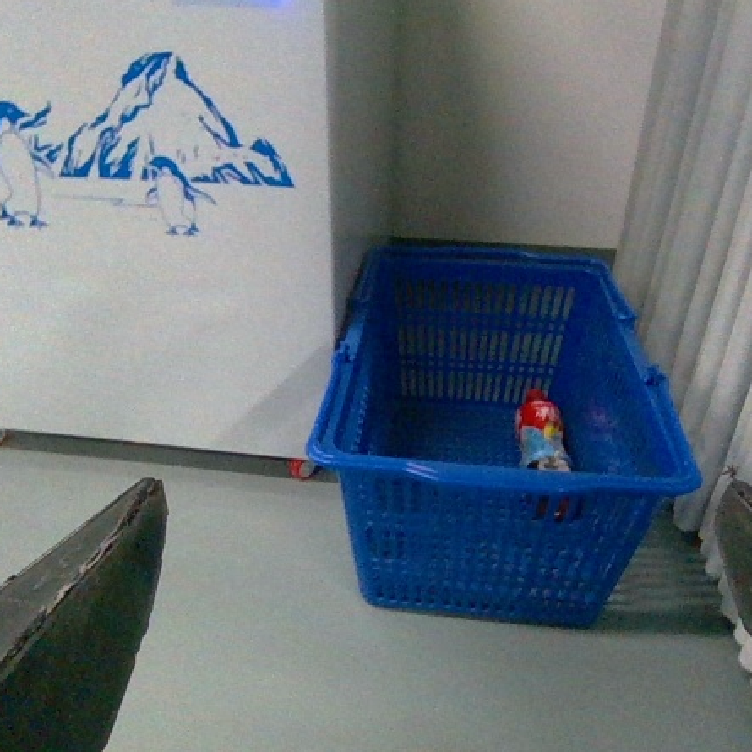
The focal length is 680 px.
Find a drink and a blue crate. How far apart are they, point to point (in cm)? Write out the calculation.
Drink: pixel (538, 430), depth ≈ 87.3 cm
Blue crate: pixel (501, 516), depth ≈ 62.7 cm
Offset across the image ≈ 10.6 cm
Depth offset = 87.3 − 62.7 = 24.6 cm
Straight-line distance = √(offset across the image² + depth offset²) = √(10.6² + 24.6²) = 26.8 cm
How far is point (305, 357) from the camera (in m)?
0.749
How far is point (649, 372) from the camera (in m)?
0.661
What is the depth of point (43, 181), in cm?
66.9
